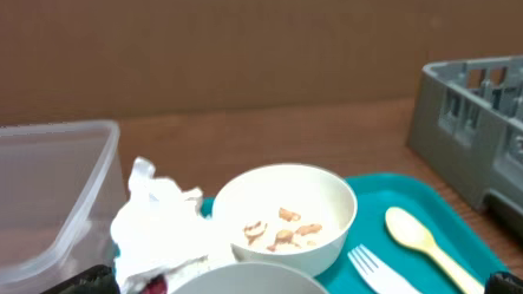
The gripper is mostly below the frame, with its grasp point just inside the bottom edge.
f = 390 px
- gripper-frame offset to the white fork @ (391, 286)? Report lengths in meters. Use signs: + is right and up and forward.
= (0.069, -0.152, 0.149)
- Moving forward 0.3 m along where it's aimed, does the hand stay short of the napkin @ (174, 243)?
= No.
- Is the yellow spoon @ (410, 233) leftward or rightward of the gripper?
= right
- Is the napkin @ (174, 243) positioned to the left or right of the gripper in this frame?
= left
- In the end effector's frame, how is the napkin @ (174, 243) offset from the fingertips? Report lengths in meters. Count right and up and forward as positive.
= (-0.090, -0.106, 0.144)
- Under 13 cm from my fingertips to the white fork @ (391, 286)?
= No.
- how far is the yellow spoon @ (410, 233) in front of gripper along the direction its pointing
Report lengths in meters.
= 0.205
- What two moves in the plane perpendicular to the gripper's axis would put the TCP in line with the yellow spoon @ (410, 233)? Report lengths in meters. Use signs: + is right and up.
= (0.097, -0.144)
